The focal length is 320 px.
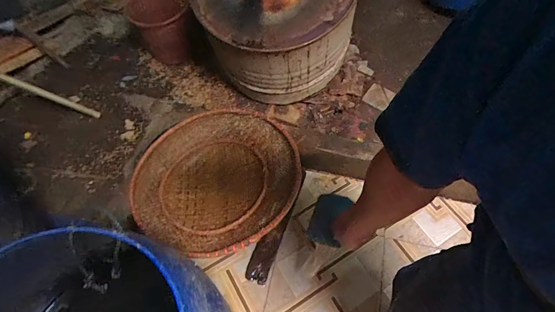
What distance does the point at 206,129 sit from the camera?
1.218 meters

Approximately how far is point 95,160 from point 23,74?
596 millimetres

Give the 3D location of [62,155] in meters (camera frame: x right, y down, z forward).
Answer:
(-0.832, -0.001, 1.251)

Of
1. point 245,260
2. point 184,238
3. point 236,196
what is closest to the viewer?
point 184,238

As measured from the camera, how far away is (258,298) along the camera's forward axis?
1186 mm

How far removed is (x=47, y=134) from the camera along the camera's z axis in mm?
1337

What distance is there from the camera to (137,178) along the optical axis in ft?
3.575

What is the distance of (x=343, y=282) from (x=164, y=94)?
1.117 m

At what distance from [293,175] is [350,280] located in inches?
18.90

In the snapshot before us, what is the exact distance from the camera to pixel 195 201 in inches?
44.01

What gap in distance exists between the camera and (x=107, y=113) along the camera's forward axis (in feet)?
4.545

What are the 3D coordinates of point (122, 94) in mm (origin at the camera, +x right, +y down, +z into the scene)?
(-694, -277, 1441)

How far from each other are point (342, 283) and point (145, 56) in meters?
1.343

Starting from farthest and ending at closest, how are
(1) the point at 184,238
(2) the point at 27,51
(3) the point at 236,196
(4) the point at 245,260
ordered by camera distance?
(2) the point at 27,51 > (4) the point at 245,260 > (3) the point at 236,196 > (1) the point at 184,238

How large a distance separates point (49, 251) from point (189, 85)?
95.2 cm

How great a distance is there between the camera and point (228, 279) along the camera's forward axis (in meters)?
1.212

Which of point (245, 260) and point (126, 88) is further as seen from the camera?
point (126, 88)

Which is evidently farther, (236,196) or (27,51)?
(27,51)

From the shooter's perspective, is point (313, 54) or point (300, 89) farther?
point (300, 89)

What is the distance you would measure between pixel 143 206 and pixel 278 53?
65.3cm

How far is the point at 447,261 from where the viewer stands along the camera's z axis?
1.800ft

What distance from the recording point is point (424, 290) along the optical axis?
23.89 inches

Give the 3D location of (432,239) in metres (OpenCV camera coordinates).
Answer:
(0.616, 0.331, 1.278)
